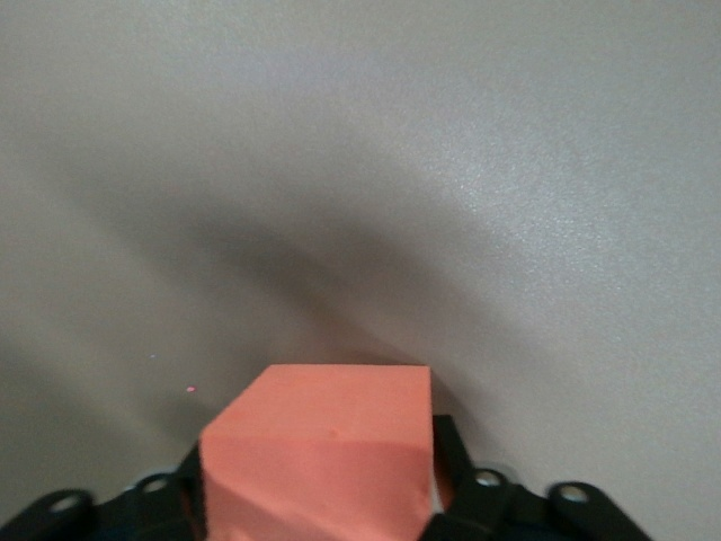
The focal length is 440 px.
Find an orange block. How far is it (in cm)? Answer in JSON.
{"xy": [319, 455], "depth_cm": 10.1}
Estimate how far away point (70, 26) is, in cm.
16.4
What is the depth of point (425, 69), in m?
0.149
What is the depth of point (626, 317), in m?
0.151
